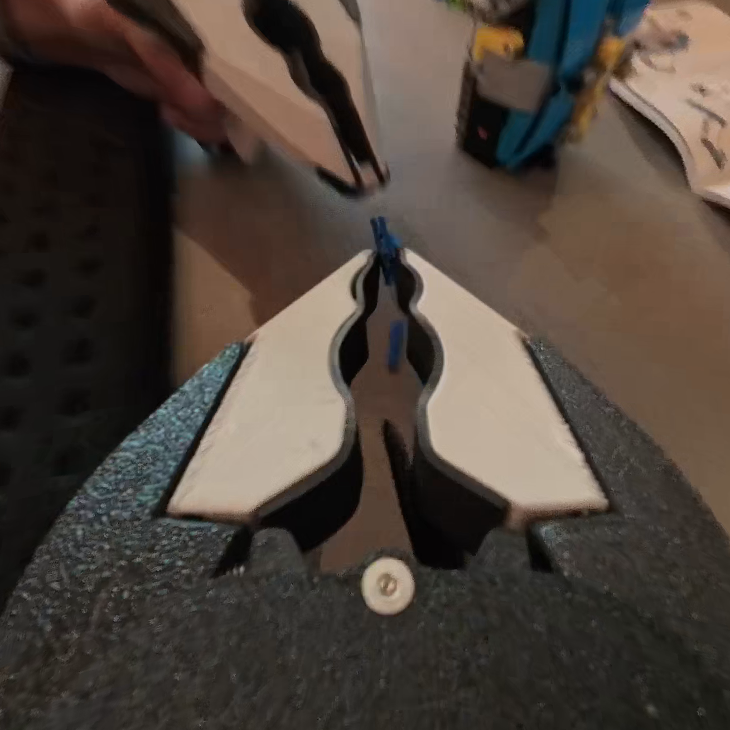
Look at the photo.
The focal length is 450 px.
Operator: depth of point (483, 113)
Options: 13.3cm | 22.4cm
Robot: 22.4cm
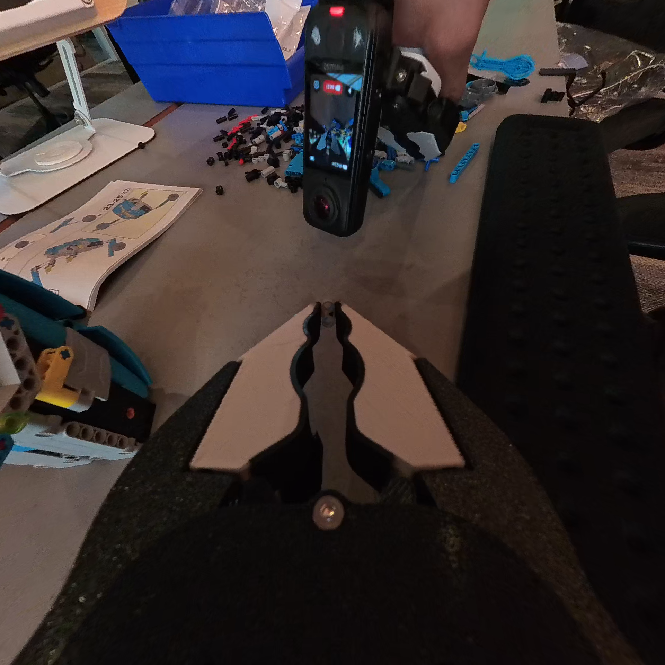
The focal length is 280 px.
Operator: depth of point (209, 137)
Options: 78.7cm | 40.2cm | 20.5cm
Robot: 40.2cm
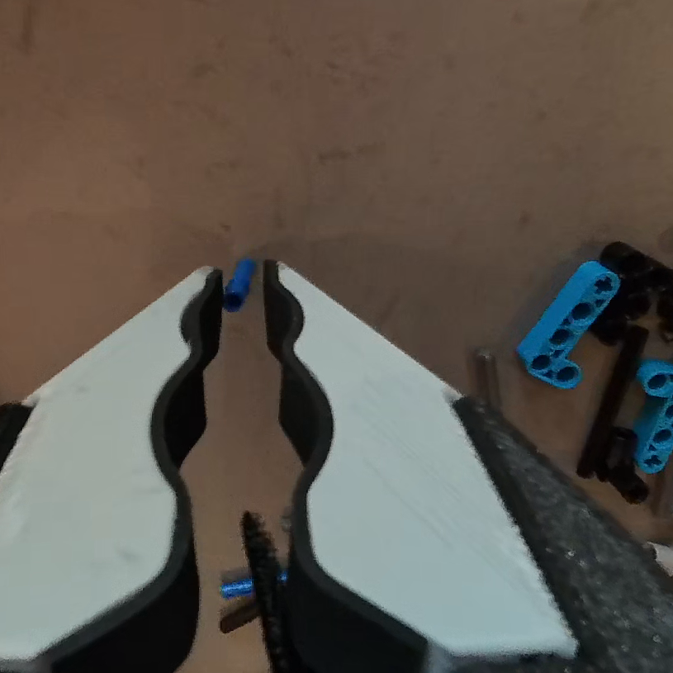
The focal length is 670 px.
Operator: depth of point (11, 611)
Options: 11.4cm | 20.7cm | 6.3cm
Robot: 6.3cm
